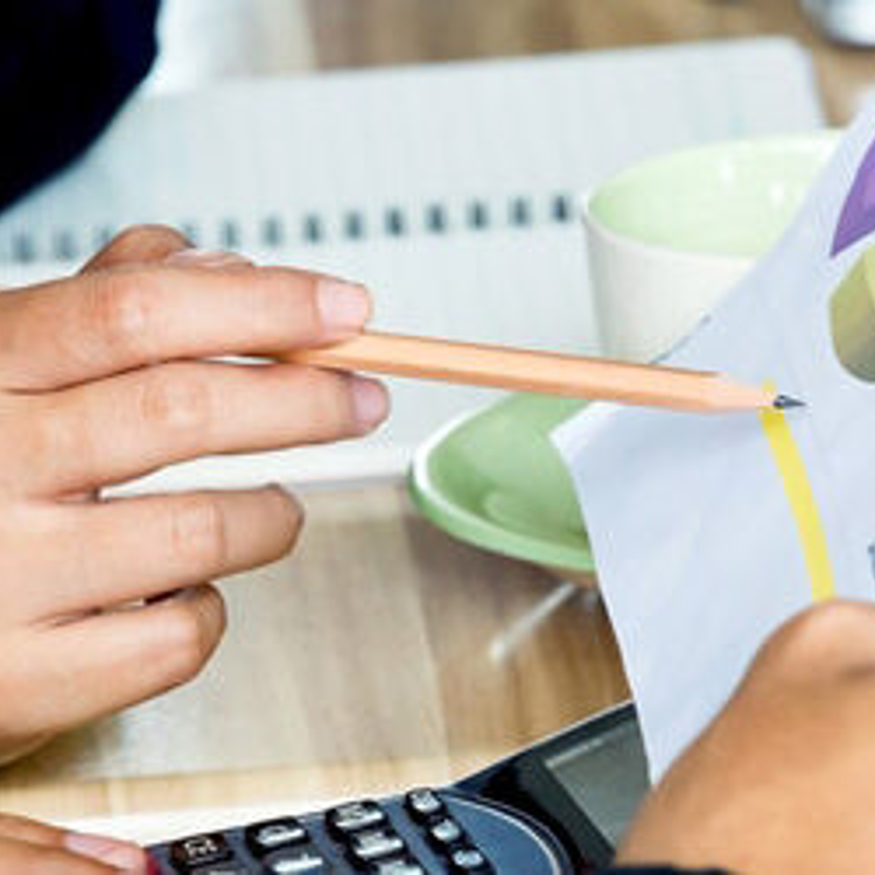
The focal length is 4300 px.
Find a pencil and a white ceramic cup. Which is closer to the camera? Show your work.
Pencil: pixel (411, 355), depth ≈ 70.5 cm
White ceramic cup: pixel (687, 232), depth ≈ 84.9 cm
Depths: 70.5 < 84.9
Closer: pencil
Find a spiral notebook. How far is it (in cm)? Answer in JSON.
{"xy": [362, 208], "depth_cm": 98.4}
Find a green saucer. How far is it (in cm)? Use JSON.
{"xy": [544, 505], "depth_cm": 79.5}
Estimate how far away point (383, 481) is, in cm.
84.4
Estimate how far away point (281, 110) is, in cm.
104.2
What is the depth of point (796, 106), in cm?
102.3
